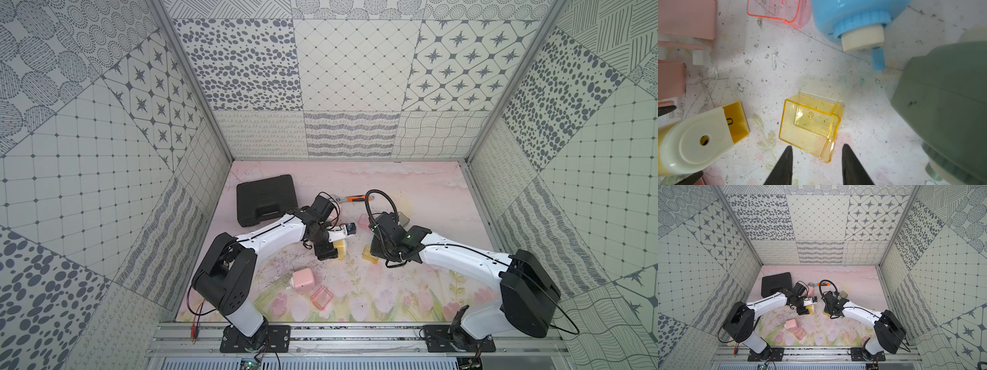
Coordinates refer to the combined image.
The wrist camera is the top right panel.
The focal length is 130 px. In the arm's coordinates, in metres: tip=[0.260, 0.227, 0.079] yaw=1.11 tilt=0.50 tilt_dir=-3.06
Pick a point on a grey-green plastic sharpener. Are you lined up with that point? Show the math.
Grey-green plastic sharpener: pixel (956, 105)
Spot straight below the gripper: (831, 120)
Error right in the picture ≈ 0.073 m
Error up in the picture ≈ 0.040 m
Picture right, in the arm's axes = (cos(yaw), sin(yaw)) = (cos(1.11), sin(1.11)) = (0.445, 0.896)
Picture up, in the arm's axes = (-sin(yaw), cos(yaw)) = (-0.896, 0.445)
Move = error right × picture right + error up × picture up = 0.073 × (0.445, 0.896) + 0.040 × (-0.896, 0.445) = (-0.003, 0.083) m
Goal = tip + move = (0.260, 0.227) + (-0.003, 0.083) = (0.257, 0.310) m
Length of the move = √((-0.003)² + 0.083²) = 0.083 m
Lined up (within 0.02 m)? 0.083 ≥ 0.02, so no
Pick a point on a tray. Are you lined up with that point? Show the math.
Tray: pixel (808, 127)
Spot straight below the gripper: (831, 120)
Error right in the picture ≈ -0.028 m
Error up in the picture ≈ -0.011 m
Picture right, in the arm's axes = (cos(yaw), sin(yaw)) = (cos(1.11), sin(1.11)) = (0.445, 0.896)
Picture up, in the arm's axes = (-sin(yaw), cos(yaw)) = (-0.896, 0.445)
Move = error right × picture right + error up × picture up = -0.028 × (0.445, 0.896) + (-0.011) × (-0.896, 0.445) = (-0.003, -0.030) m
Goal = tip + move = (0.260, 0.227) + (-0.003, -0.030) = (0.257, 0.197) m
Length of the move = √((-0.003)² + (-0.030)²) = 0.030 m
Lined up (within 0.02 m)? 0.030 ≥ 0.02, so no
